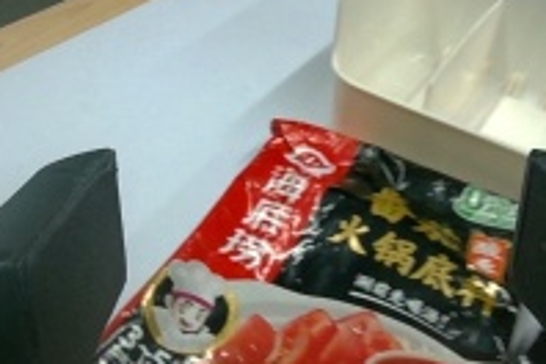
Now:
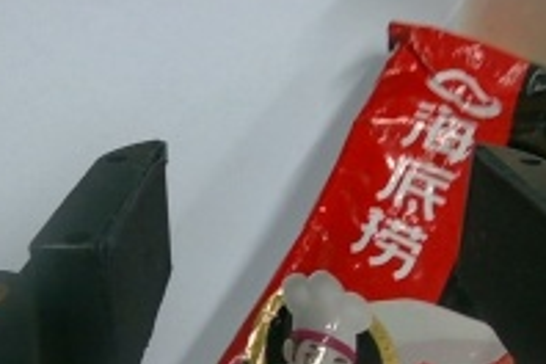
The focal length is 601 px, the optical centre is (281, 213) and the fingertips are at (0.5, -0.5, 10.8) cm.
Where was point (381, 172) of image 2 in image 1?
[246, 207]
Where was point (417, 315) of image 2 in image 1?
[258, 289]
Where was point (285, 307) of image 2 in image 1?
[169, 277]
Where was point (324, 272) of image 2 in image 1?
[198, 261]
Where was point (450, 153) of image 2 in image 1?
[291, 195]
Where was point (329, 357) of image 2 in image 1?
[196, 307]
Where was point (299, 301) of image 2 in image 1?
[179, 275]
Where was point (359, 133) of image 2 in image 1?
[236, 185]
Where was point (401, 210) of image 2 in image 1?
[256, 230]
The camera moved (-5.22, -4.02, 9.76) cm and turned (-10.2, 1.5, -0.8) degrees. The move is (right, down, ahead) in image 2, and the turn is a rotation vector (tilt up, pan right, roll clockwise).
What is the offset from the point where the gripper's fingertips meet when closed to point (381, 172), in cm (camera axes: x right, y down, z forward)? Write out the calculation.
Match in image 1: (246, 207)
Lens distortion: small
With the camera's turn undone = (246, 207) rotated by (10.2, -1.5, 0.8) degrees = (230, 98)
Disparity in x = 230 − 381 = -151 px
Pixels from centre = 230 − 281 = -51 px
Depth = (focal length × move right − pixels from centre × move ahead) ÷ disparity = (601 × (-5.22) − (-51) × 9.76) ÷ (-151) = (-3137.22 − (-497.76)) ÷ (-151) = -2639.46 ÷ (-151) = 17.5 cm
Right of the camera = (x − centre x) × depth ÷ focal length = (381 − 281) × 17.5 ÷ 601 = 2.9 cm
Down from the camera = (y − centre y) × depth ÷ focal length = (172 − 213) × 17.5 ÷ 601 = -1.2 cm
From the fingertips = (right, down, depth) − fingertips = (2.9, -1.2, 17.5) − (0.5, -0.5, 10.8) = (2.4, -0.7, 6.7) cm
Is that point where the fingertips would close? no
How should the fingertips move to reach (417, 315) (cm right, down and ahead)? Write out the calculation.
Match in image 1: (258, 289)
Lens distortion: small
With the camera's turn undone = (258, 289) rotated by (10.2, -1.5, 0.8) degrees = (242, 181)
Disparity in x = 242 − 417 = -175 px
Pixels from centre = 242 − 281 = -39 px
Depth = (focal length × move right − pixels from centre × move ahead) ÷ disparity = (601 × (-5.22) − (-39) × 9.76) ÷ (-175) = (-3137.22 − (-380.64)) ÷ (-175) = -2756.58 ÷ (-175) = 15.8 cm
Right of the camera = (x − centre x) × depth ÷ focal length = (417 − 281) × 15.8 ÷ 601 = 3.6 cm
Down from the camera = (y − centre y) × depth ÷ focal length = (315 − 213) × 15.8 ÷ 601 = 2.7 cm
From the fingertips = (right, down, depth) − fingertips = (3.6, 2.7, 15.8) − (0.5, -0.5, 10.8) = (3.1, 3.2, 5.0) cm
Is that point where the fingertips would close? no
